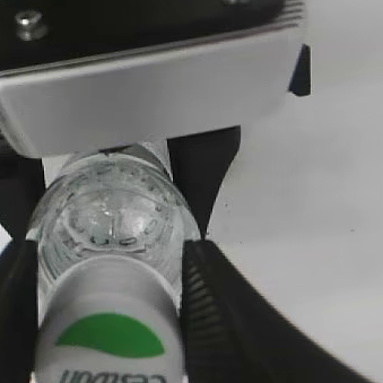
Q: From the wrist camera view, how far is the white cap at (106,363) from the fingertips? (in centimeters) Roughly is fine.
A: 2 cm
